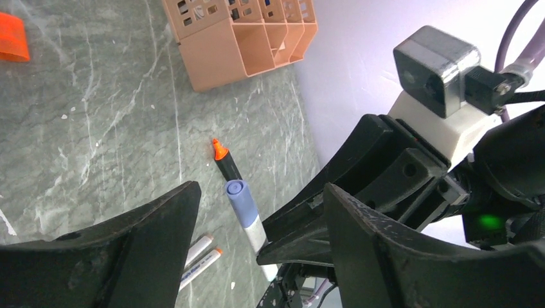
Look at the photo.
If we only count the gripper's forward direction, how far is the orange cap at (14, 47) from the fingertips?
About 109 mm, forward only.

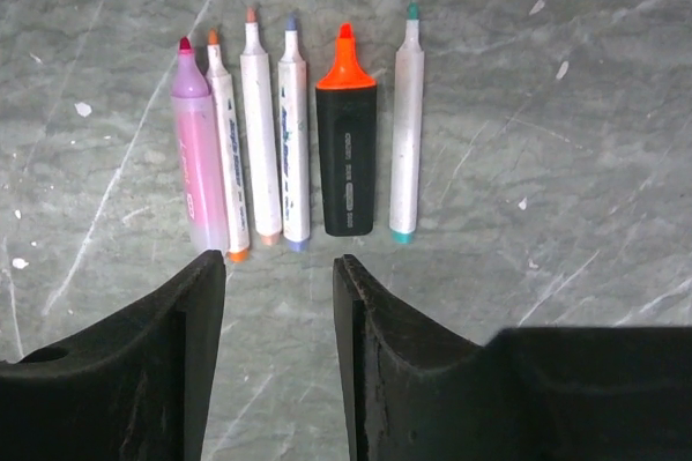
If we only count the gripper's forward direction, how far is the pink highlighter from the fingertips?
About 89 mm, forward only.

